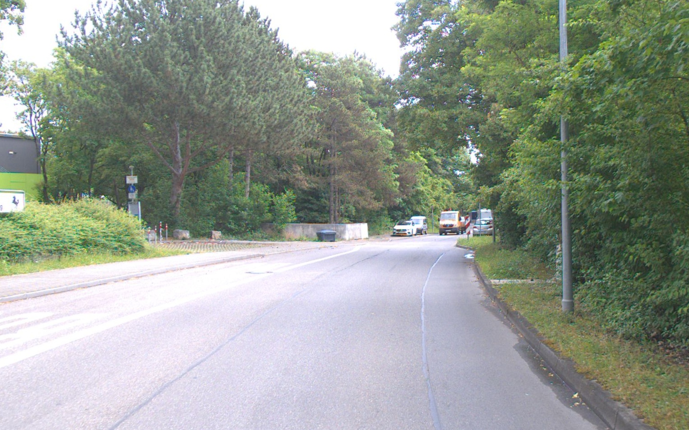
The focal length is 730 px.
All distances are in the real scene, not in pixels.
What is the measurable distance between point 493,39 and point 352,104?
43141 millimetres

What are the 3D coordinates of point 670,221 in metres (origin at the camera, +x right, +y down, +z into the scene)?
(3.48, 0.06, 7.66)

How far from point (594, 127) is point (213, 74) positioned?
27.8m

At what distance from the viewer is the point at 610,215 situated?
899cm

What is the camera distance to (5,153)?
67.0 m

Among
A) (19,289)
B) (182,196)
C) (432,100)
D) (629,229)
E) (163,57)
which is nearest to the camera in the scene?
(629,229)

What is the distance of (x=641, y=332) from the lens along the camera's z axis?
25.3 ft

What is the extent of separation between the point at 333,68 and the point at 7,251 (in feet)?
126

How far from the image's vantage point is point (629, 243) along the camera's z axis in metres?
8.87

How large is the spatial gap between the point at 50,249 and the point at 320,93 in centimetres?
3491

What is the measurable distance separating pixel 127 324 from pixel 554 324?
5761 millimetres

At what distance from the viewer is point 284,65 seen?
42.1 metres

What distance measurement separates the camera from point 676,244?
8210 millimetres

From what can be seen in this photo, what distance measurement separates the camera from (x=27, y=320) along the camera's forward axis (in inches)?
418

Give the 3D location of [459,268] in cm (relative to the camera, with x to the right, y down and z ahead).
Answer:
(351, 157, 2225)

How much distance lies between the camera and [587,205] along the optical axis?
9.25m

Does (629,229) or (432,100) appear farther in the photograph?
(432,100)

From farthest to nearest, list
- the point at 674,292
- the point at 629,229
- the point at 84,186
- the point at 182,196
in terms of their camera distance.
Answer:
the point at 84,186 → the point at 182,196 → the point at 629,229 → the point at 674,292

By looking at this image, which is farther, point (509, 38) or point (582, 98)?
point (509, 38)

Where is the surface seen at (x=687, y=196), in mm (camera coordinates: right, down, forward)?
(3459, -173, 7225)

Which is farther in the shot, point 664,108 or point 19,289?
point 19,289

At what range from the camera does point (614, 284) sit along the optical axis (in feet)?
31.6

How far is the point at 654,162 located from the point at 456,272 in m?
13.3
